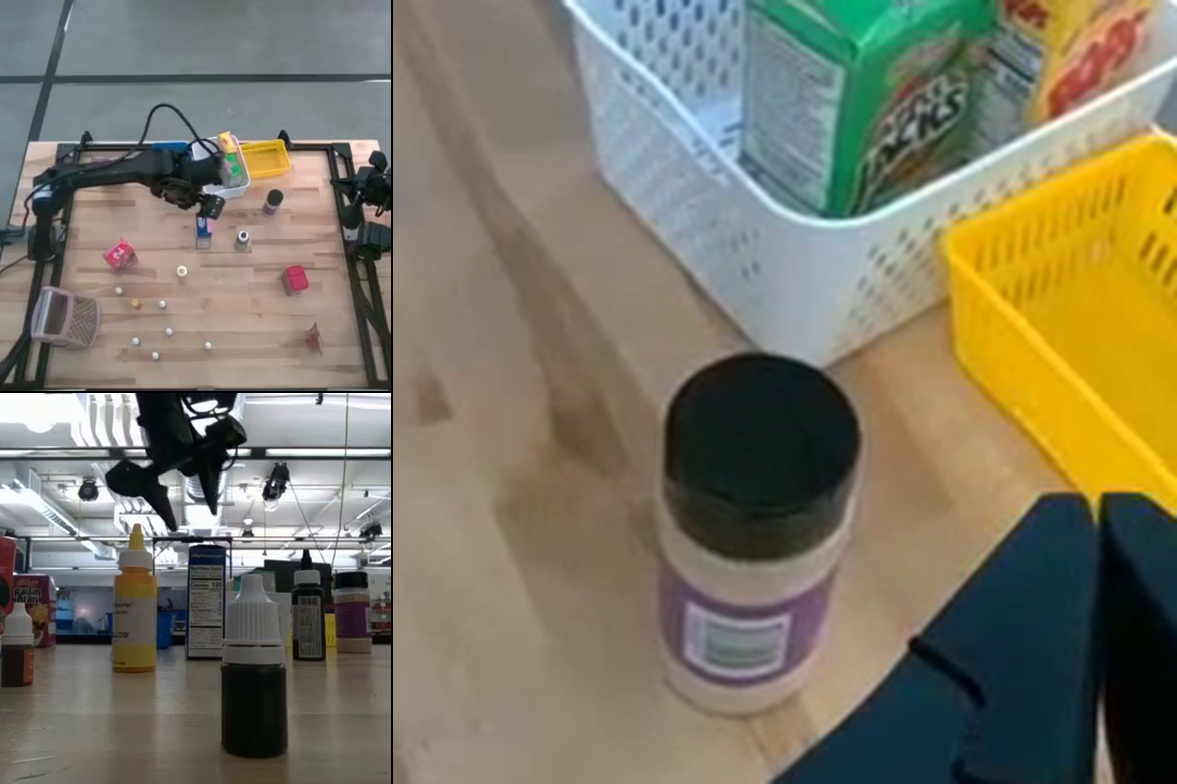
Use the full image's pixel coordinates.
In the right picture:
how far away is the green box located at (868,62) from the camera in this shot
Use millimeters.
It's roughly 345 millimeters from the lens.
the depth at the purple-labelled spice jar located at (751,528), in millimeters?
Roughly 275 millimeters.
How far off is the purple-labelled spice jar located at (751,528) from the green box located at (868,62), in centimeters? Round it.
The distance is about 14 centimeters.
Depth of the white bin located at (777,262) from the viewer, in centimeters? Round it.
Roughly 39 centimeters.
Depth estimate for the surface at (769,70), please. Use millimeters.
About 364 millimeters from the camera.
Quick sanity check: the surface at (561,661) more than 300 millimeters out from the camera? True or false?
True.
